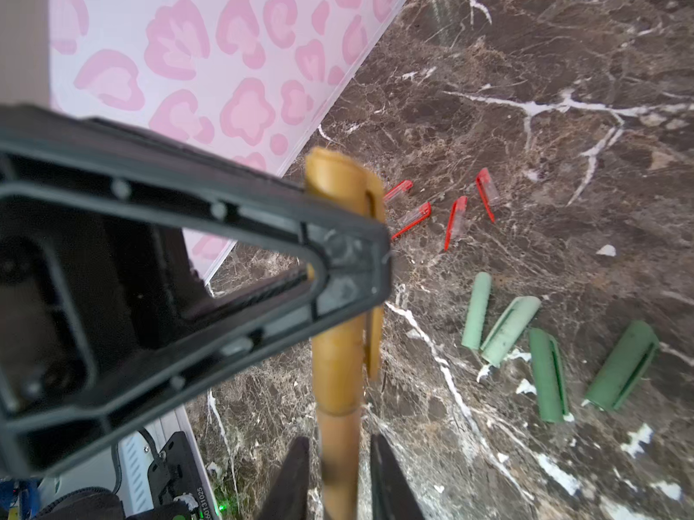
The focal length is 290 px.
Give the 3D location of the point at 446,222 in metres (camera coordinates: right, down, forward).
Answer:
(0.097, -0.035, 0.292)

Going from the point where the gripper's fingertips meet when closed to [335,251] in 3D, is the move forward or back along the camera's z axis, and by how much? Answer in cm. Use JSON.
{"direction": "back", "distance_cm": 3.8}

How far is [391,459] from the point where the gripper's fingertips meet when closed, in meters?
0.023

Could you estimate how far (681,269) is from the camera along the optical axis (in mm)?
201

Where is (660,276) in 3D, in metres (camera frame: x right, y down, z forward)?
(0.212, 0.010, 0.205)

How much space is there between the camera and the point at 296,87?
0.475 meters

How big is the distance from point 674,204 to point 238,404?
43.3 centimetres

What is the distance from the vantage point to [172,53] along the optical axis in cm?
35.8

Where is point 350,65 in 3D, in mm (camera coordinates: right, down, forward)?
(5, -320, 513)

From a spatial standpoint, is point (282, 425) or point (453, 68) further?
point (453, 68)

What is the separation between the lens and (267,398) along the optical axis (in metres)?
0.327

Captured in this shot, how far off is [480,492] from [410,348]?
0.106 m

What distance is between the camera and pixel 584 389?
20.5cm

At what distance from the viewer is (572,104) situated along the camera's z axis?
26.9 centimetres

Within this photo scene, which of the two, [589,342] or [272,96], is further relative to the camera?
[272,96]

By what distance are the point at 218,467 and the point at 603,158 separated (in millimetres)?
475

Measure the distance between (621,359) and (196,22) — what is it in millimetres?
523

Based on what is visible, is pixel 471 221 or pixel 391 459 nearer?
pixel 391 459

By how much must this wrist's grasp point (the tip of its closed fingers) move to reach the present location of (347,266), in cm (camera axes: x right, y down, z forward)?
(0.5, -4.9, -3.7)

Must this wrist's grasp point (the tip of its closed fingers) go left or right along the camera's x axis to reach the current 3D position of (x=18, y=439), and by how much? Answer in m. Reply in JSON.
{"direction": "left", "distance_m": 0.054}

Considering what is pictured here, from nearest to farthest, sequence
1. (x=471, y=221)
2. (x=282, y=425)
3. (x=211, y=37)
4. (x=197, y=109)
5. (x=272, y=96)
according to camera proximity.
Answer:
(x=471, y=221) → (x=282, y=425) → (x=211, y=37) → (x=197, y=109) → (x=272, y=96)

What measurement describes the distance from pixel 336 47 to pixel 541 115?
350 millimetres

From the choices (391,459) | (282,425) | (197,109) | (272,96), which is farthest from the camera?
(272,96)

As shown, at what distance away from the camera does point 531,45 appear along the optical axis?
12.10 inches

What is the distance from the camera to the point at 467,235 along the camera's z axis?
0.277 meters

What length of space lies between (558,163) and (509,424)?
0.206 m

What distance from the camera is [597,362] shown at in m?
0.206
